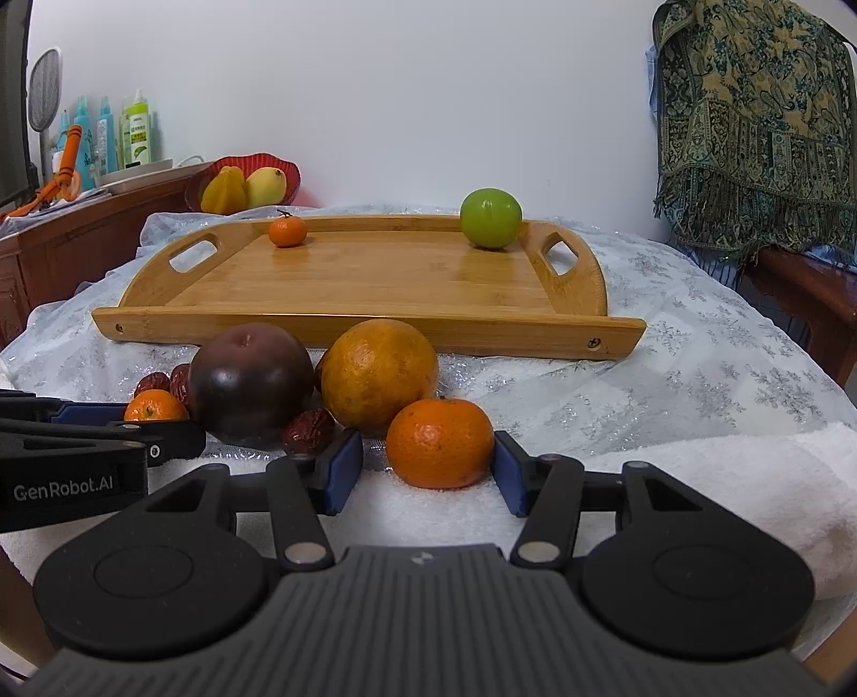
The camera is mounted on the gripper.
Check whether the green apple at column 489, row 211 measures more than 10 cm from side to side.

No

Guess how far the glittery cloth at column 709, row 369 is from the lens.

Approx. 21.8 cm

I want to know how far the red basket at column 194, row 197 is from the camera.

Approx. 59.7 cm

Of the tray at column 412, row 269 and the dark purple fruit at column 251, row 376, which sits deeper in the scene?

The tray

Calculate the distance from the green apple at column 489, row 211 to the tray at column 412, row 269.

Approx. 9.4 cm

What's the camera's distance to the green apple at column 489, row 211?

Approx. 34.8 cm

